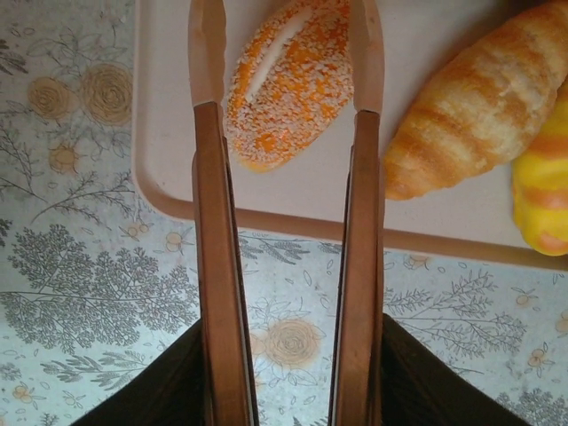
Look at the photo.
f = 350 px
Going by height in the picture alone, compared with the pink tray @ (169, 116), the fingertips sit lower.
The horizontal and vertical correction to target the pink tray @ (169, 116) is 7.8 centimeters left and 2.8 centimeters up.
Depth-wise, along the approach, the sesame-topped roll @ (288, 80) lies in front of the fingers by 11.3 centimeters.
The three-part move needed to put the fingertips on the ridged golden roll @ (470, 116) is 9.7 centimeters right, 3.7 centimeters up and 11.7 centimeters forward.
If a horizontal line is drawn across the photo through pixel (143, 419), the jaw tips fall above it.
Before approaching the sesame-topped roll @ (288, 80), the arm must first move 0.1 centimeters left and 5.5 centimeters up.
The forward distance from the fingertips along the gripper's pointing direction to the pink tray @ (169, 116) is 15.8 centimeters.
